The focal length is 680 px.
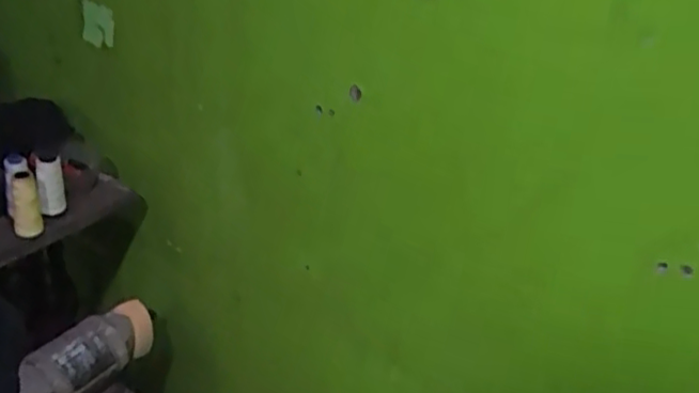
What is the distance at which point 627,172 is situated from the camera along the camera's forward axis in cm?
74.3

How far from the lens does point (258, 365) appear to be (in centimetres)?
130.7

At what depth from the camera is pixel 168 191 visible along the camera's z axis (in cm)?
126.6

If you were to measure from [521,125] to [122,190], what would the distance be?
2.638 feet

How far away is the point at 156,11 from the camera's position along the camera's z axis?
3.510 ft

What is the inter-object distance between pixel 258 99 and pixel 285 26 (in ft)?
0.504

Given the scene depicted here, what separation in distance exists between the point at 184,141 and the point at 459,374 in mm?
613

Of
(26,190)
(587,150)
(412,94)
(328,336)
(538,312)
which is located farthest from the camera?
(328,336)

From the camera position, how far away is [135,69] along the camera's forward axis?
1.177 metres

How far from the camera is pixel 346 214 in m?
1.077

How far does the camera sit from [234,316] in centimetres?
129.9

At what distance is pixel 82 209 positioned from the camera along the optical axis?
3.843ft

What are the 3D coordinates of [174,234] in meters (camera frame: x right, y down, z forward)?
(-0.338, 0.073, 1.308)

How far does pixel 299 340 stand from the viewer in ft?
4.032

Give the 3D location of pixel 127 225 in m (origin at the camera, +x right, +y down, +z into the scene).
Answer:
(-0.485, 0.064, 1.479)

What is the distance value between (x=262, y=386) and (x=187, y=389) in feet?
0.858

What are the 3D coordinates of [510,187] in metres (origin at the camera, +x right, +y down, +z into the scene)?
(0.199, -0.011, 0.839)

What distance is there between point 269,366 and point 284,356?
0.046 m

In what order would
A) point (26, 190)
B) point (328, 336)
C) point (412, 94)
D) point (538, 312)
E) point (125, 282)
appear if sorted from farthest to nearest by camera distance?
point (125, 282) > point (328, 336) > point (26, 190) > point (538, 312) > point (412, 94)

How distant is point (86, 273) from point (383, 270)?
2.741 feet

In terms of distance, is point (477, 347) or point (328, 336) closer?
point (477, 347)

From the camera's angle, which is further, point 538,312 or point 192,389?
point 192,389
